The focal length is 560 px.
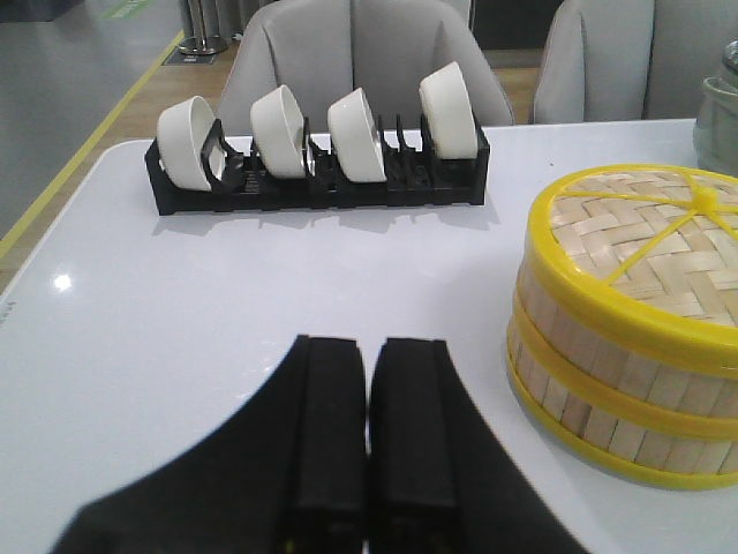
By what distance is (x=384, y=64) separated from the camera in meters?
0.985

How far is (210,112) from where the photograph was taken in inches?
28.77

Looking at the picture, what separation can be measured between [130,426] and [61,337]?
0.139m

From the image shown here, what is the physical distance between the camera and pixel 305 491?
0.249ft

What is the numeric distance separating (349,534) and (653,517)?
1.279 feet

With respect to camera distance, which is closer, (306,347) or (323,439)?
(323,439)

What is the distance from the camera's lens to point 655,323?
332 mm

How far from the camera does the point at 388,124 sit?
1.005 metres

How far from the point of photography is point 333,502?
0.245 feet

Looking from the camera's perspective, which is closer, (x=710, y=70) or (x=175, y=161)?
(x=175, y=161)

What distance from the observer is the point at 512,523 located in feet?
0.233

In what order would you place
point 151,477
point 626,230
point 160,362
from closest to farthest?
1. point 151,477
2. point 626,230
3. point 160,362

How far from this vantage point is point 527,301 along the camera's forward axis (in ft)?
1.402

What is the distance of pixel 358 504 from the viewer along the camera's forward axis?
0.246 ft

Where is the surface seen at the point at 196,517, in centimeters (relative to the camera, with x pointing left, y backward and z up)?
(2.0, -6.6, -3.1)

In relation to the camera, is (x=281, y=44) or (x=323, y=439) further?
(x=281, y=44)

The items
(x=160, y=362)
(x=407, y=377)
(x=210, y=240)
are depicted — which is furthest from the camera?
(x=210, y=240)

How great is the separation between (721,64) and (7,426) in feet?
2.783

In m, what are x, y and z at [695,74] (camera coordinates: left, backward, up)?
(-0.579, -1.014, 0.314)

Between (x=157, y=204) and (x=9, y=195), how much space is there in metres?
2.039

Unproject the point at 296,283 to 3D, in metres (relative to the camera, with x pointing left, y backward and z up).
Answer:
(0.076, -0.589, -0.033)

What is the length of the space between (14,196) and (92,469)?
7.520 feet

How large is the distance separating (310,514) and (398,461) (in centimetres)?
1.5
